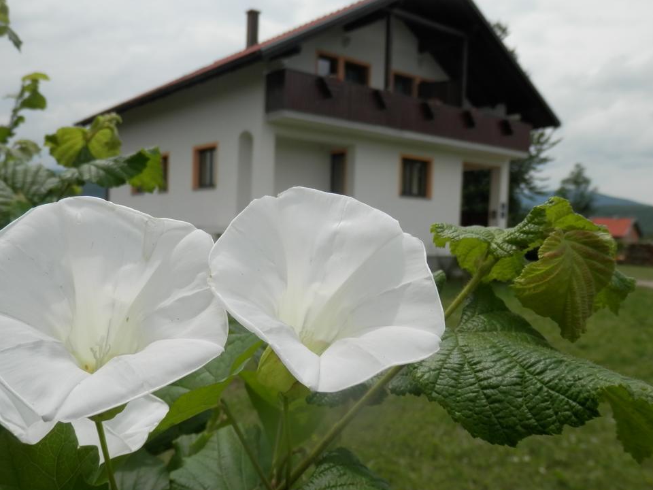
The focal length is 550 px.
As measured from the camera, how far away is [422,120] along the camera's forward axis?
39.1 ft

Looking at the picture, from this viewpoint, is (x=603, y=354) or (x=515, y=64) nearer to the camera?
(x=603, y=354)

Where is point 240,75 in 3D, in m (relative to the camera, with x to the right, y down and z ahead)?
(-1.70, -3.33, 10.76)

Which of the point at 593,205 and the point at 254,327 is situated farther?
the point at 593,205

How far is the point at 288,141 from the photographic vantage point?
11.8 metres

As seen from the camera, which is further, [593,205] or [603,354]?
[593,205]

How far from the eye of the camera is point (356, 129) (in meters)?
11.0

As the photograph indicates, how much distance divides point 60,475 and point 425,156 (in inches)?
520

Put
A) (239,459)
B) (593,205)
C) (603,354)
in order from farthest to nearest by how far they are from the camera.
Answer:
(593,205) → (603,354) → (239,459)

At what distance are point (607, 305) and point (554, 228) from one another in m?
0.20

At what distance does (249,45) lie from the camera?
13.2m

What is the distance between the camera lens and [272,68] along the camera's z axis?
1006 cm

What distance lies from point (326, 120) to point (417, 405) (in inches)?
270

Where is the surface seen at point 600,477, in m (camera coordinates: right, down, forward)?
(1.64, 1.39, 3.35)

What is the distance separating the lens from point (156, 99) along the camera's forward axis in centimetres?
1250

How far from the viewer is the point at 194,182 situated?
11888 mm

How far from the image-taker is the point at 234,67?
32.6 feet

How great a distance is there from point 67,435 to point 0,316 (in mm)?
185

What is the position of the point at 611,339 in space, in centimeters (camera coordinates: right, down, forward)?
(336, 111, 665)

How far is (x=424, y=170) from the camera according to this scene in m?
13.5

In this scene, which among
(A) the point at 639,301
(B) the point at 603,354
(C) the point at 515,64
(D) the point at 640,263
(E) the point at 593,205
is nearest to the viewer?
(B) the point at 603,354

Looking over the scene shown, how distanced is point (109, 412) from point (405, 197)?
41.4 ft

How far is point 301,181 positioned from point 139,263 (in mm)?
11319
